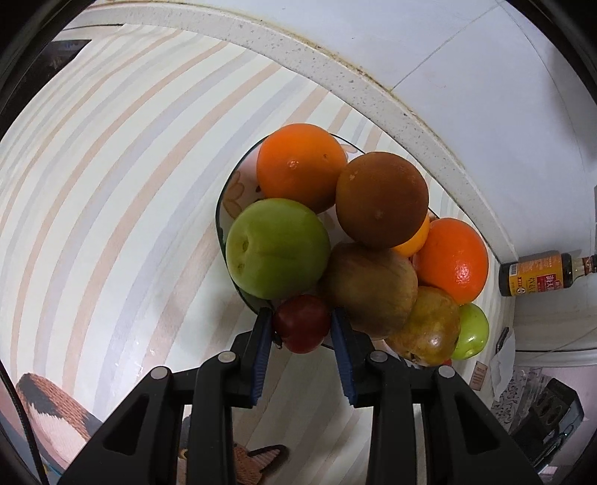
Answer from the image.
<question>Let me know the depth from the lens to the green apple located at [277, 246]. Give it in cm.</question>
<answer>10.0</answer>
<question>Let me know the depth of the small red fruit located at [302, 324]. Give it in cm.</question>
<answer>11.1</answer>
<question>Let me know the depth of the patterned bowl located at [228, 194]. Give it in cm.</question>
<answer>13.2</answer>
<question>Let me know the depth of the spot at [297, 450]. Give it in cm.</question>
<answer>14.3</answer>
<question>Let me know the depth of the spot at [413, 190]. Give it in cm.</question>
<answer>10.1</answer>
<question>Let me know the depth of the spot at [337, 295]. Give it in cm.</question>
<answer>12.4</answer>
